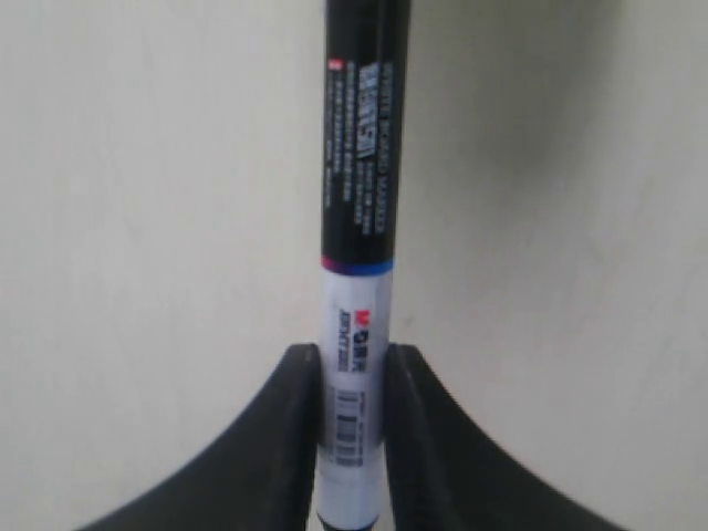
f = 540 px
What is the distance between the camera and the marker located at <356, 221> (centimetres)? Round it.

9 cm

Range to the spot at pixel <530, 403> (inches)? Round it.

6 in

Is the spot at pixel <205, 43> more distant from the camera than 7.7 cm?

yes

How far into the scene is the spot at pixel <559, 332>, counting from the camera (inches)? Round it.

6 in

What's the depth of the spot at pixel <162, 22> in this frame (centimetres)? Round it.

16 cm

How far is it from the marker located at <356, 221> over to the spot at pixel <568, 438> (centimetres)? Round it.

10 cm

